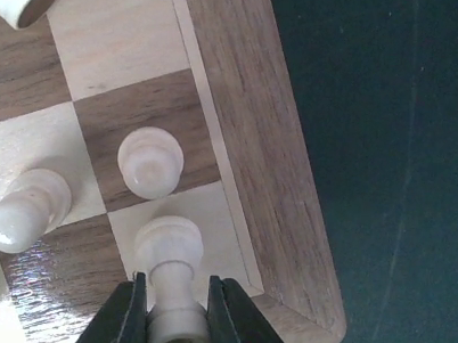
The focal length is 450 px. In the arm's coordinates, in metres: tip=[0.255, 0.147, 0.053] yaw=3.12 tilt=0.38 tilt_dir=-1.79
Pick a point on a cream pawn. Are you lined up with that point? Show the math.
Cream pawn: pixel (172, 290)
Where the gripper would land: (178, 303)
Offset right in the picture ≈ -0.001 m
Offset up in the picture ≈ 0.005 m
Picture right, in the arm's axes = (cos(yaw), sin(yaw)) = (cos(3.12), sin(3.12)) = (-1.000, 0.022)
Picture up, in the arm's axes = (-sin(yaw), cos(yaw)) = (-0.022, -1.000)
Move = offset right · picture right + offset up · picture up = -0.001 · (-1.000, 0.022) + 0.005 · (-0.022, -1.000) = (0.001, -0.005) m
New position = tip + move = (0.255, 0.147) + (0.001, -0.005) = (0.256, 0.142) m
Distance to move = √(0.001² + (-0.005)²) = 0.005 m
Lined up (within 0.02 m)? 0.005 < 0.02, so yes
